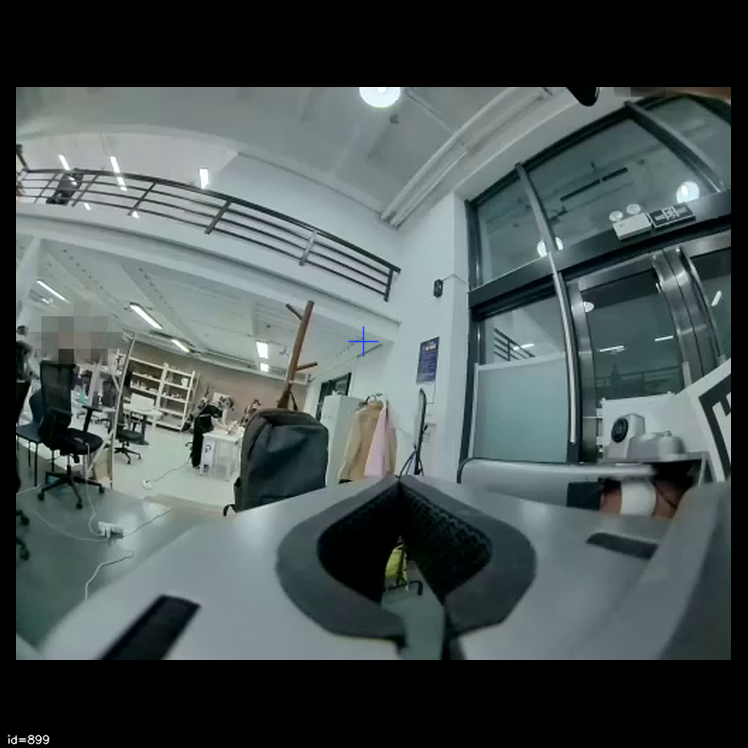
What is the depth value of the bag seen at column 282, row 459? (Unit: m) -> 0.64
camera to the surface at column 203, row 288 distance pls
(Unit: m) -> 2.40
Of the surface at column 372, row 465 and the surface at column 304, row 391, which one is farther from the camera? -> surface at column 304, row 391
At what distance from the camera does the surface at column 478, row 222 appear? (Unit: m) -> 2.44
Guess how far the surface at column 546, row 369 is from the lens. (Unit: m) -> 1.36
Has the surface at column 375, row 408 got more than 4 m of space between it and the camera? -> no
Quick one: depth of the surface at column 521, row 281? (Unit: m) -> 1.57
